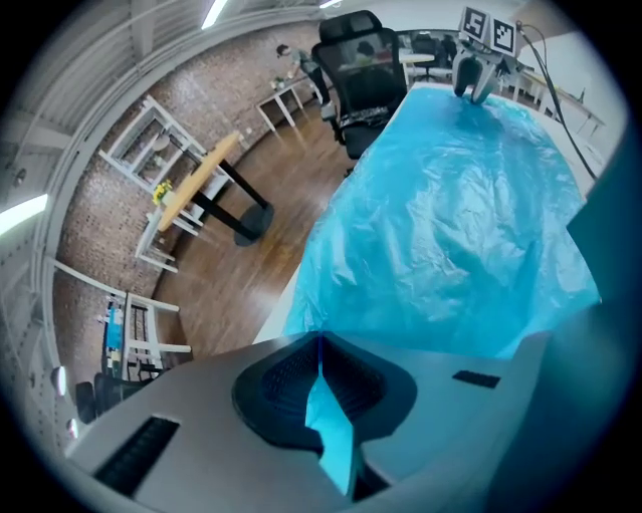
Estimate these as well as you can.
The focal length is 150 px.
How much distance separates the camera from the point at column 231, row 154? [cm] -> 245.3 centimetres
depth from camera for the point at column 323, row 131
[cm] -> 184.8 centimetres
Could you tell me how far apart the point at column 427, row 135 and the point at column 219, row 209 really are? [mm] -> 1282 millimetres
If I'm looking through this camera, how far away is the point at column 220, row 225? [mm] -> 1838 millimetres
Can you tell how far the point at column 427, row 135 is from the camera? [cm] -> 14.0 centimetres
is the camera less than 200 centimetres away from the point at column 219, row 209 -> yes
